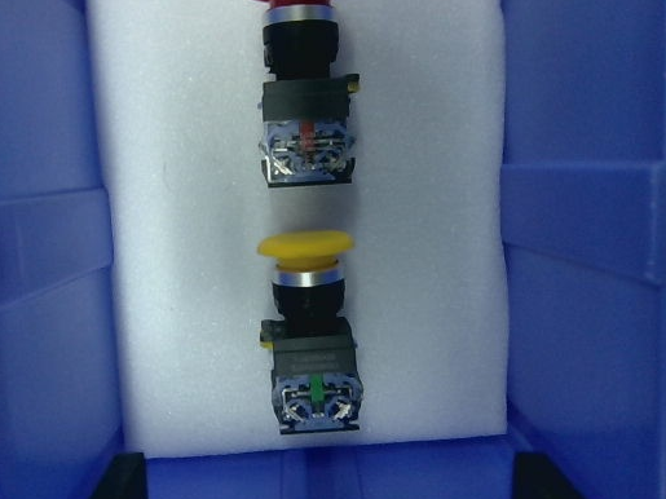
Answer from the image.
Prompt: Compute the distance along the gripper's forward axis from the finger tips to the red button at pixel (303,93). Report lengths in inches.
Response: Around 2.9 in forward.

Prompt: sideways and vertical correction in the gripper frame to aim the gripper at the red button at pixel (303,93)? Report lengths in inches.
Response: It's 0.3 in left and 4.2 in up.

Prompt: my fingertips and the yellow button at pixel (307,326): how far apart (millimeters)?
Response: It measures 81 mm.

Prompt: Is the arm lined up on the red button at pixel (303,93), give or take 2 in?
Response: no

